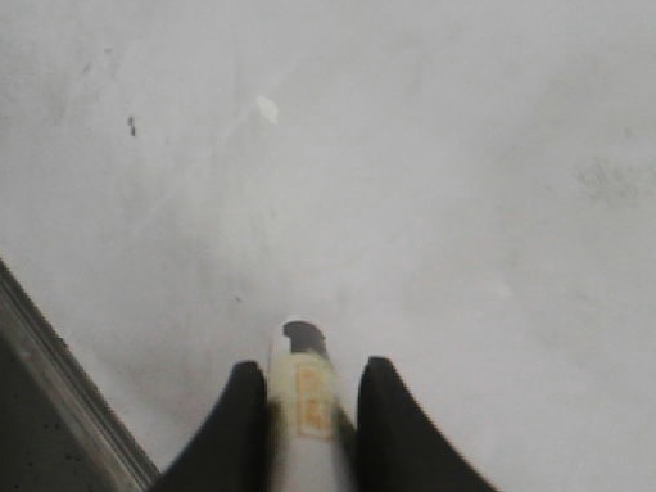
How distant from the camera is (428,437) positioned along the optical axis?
0.086m

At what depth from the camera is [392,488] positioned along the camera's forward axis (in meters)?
0.074

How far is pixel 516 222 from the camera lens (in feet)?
0.618

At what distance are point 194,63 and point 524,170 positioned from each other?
0.412 feet

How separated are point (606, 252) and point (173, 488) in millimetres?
144

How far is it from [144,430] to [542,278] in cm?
15.2

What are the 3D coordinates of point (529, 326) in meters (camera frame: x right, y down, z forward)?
(0.058, 0.023, 0.186)

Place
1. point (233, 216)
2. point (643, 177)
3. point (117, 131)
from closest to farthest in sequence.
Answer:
point (643, 177), point (233, 216), point (117, 131)

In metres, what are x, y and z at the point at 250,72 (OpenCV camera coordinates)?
(-0.028, -0.062, 0.224)

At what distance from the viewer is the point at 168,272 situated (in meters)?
0.234

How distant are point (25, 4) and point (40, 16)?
0.012m

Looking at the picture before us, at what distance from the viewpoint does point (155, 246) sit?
23.6 centimetres

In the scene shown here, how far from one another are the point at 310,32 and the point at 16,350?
171mm

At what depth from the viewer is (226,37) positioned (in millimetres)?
229

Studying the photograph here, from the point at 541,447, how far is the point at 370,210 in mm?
86

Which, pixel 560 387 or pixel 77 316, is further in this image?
pixel 77 316

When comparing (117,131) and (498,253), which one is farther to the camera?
(117,131)

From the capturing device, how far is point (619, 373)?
17.7 cm

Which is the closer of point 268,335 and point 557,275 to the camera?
point 557,275

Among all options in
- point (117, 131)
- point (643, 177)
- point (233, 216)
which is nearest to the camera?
point (643, 177)

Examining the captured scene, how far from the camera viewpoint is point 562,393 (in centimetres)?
18.2

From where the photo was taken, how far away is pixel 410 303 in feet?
0.654

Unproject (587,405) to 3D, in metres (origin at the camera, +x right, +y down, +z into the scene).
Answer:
(0.072, 0.044, 0.180)
